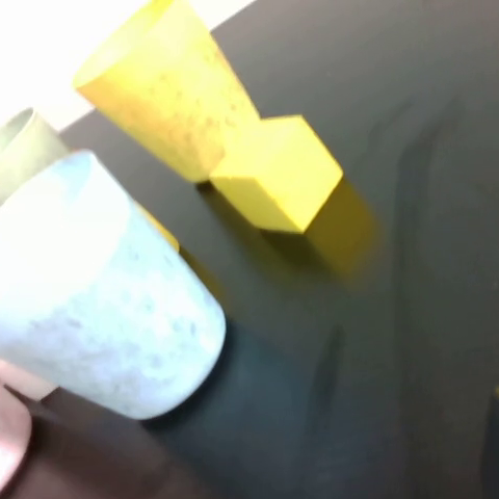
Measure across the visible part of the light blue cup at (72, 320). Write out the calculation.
True size ≈ 6.3 cm
Edges: (21, 366), (164, 238)
Size in the image = √((164 - 21)² + (366 - 238)²) = 192 px
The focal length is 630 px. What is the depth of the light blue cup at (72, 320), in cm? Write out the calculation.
Depth = focal length × true size / size in the image = 630 × 6.3 / 192 = 20.7 cm
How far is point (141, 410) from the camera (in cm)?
23.2
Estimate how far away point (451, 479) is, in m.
0.155
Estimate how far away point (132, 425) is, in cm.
24.7
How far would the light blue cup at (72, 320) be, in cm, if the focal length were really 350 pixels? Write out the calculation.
Depth = focal length × true size / size in the image = 350 × 6.3 / 192 = 11.5 cm
